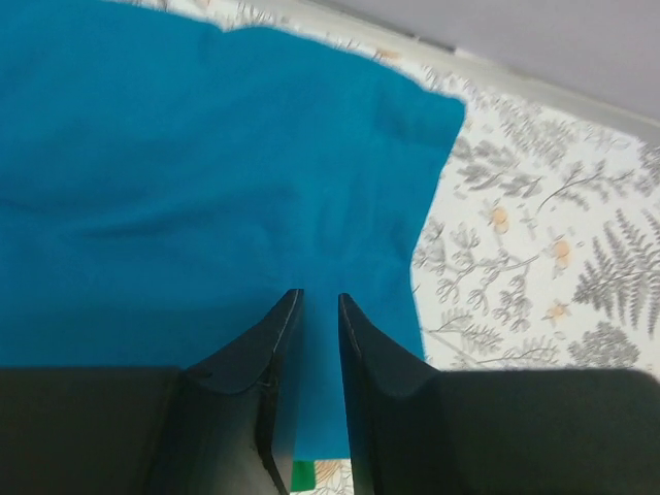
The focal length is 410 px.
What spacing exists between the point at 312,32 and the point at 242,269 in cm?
16.0

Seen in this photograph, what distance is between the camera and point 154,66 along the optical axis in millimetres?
168

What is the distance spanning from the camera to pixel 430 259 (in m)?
0.251

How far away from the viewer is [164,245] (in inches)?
6.67

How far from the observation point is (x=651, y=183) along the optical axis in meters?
0.328

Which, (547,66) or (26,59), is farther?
(547,66)

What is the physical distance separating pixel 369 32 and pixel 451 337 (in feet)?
0.670

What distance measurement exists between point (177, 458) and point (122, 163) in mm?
156

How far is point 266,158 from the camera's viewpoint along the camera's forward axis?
0.574 feet

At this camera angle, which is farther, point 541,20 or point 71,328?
point 541,20

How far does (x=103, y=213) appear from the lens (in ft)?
0.537

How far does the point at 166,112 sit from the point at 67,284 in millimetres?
80

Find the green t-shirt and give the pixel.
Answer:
(300, 476)

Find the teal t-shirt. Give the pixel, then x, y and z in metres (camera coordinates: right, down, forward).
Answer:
(206, 175), at (-0.049, -0.032, 0.171)

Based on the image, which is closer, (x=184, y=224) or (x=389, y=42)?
(x=184, y=224)

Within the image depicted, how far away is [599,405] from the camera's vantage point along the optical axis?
30mm

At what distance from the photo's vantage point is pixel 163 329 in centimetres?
16.6

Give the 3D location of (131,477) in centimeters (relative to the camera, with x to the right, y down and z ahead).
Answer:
(-1.3, 1.6, 2.8)

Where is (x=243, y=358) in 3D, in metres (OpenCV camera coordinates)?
(-0.016, 0.022, 0.084)
